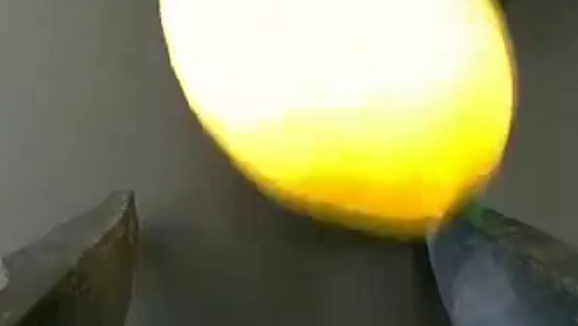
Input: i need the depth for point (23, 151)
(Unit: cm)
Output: ~11.2 centimeters
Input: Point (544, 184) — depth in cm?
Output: ~11.9 centimeters
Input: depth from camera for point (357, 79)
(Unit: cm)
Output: ~8.4 centimeters
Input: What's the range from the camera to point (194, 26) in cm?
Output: ~9.0 centimeters
